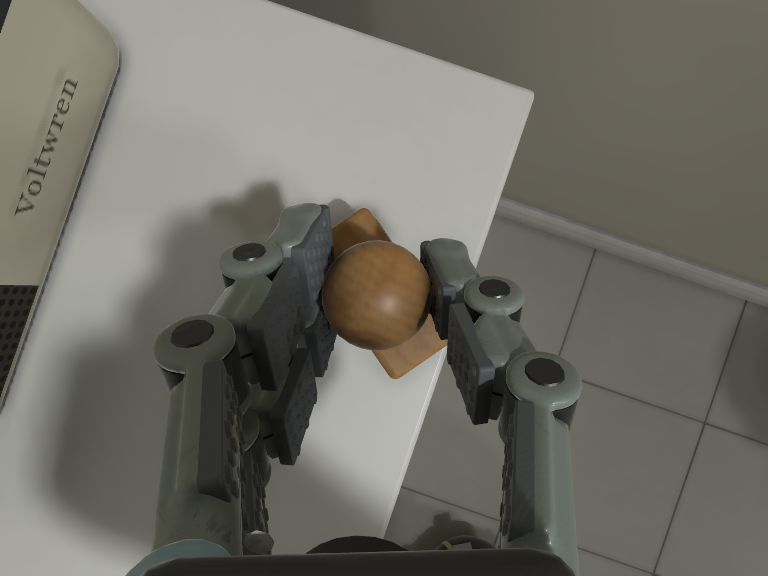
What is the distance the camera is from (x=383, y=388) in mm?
225

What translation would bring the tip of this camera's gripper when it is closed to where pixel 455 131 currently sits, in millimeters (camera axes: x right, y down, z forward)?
(35, -70, 79)

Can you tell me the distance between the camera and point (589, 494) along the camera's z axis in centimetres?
102.1

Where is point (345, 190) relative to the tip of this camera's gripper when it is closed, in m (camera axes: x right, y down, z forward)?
(-0.016, -0.043, 0.079)

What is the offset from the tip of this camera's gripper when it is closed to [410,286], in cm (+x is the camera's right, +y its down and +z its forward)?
(0.9, 0.2, -1.7)

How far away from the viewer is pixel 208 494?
0.225 ft

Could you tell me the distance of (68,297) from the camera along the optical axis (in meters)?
0.23

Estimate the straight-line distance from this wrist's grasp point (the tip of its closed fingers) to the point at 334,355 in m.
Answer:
0.09

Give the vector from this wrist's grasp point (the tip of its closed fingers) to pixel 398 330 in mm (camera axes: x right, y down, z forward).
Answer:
(6, 13, -17)

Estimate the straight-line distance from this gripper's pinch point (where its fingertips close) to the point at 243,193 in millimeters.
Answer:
110

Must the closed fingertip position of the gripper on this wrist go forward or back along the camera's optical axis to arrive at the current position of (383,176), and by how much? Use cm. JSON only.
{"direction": "forward", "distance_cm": 7.9}

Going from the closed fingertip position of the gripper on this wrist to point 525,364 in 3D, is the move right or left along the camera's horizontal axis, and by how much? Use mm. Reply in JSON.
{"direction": "right", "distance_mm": 31}

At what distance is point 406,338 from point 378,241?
28 millimetres

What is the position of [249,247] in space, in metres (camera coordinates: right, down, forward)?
(-0.032, -0.010, 0.118)

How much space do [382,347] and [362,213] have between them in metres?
0.07

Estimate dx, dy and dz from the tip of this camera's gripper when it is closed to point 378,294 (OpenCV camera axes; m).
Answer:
(0.000, 0.004, -0.022)

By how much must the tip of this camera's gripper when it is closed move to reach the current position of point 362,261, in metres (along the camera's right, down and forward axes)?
(-0.004, -0.005, -0.017)

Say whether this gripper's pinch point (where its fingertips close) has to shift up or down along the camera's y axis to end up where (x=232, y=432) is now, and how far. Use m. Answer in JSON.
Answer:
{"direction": "down", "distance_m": 0.026}

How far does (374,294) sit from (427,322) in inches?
2.54

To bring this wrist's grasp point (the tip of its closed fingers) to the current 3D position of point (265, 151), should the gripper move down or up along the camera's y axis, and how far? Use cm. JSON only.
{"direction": "up", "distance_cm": 6.1}
